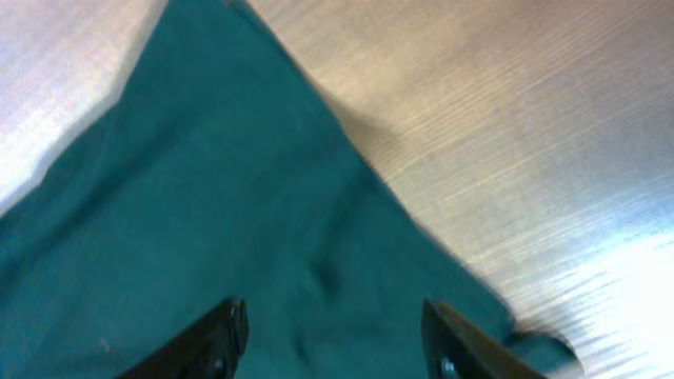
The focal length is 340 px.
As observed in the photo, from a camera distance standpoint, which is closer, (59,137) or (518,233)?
(518,233)

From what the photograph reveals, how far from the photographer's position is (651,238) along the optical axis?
203 millimetres

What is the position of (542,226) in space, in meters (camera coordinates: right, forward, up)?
(0.134, 0.218, -0.025)

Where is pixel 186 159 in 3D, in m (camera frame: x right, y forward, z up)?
(-0.124, 0.288, 0.025)

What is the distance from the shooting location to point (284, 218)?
0.862 ft

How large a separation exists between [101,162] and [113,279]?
4.20 inches

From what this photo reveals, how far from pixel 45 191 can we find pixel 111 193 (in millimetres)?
80

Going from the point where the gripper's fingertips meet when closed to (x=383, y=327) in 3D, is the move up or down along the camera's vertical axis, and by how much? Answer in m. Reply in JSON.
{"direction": "down", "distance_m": 0.066}

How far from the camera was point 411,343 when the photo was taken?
0.789 feet

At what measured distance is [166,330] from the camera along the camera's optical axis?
291 mm

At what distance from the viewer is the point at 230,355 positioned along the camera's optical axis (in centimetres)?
8.4

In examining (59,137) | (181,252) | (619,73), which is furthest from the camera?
(59,137)

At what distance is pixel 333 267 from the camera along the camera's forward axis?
25.3 cm

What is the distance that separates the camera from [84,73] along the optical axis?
31.8cm

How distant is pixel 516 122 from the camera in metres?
0.22

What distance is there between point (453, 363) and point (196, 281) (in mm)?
256

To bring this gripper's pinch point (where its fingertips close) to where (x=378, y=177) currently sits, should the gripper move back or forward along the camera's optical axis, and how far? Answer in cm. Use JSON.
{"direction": "forward", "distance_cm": 15.1}

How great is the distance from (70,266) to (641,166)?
46.0 cm

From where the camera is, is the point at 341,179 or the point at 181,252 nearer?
the point at 341,179

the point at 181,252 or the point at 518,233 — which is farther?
the point at 181,252

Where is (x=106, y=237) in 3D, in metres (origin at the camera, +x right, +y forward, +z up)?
(-0.207, 0.310, -0.045)

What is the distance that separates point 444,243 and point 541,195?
2.70 inches

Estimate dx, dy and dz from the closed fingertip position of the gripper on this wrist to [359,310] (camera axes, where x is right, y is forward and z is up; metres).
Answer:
(0.019, 0.154, -0.054)

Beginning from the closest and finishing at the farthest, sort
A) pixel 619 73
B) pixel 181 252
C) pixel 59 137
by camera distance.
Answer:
pixel 619 73, pixel 181 252, pixel 59 137

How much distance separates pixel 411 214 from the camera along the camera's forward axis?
24.0 centimetres

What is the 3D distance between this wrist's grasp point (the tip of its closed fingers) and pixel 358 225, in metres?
0.15
